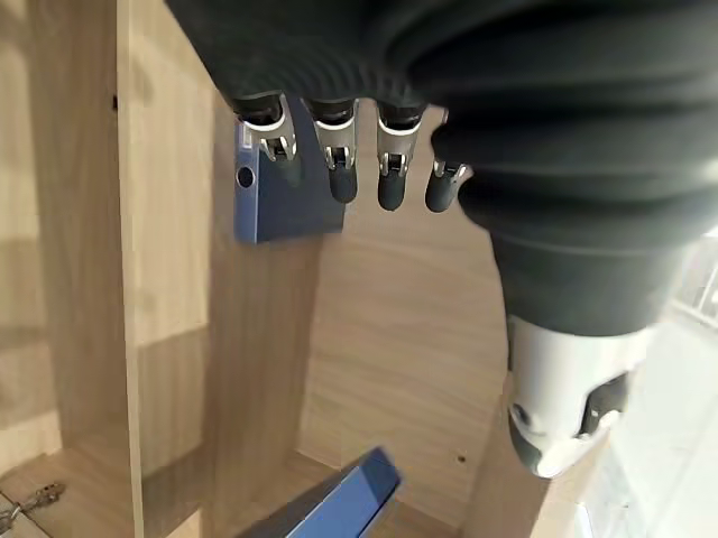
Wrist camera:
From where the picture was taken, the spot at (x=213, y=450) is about 49.1 centimetres away.
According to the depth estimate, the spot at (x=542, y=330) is 6.5 centimetres from the camera.
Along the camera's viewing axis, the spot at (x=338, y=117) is 13.2 centimetres out.
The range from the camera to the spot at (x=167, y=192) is 35.5 centimetres.
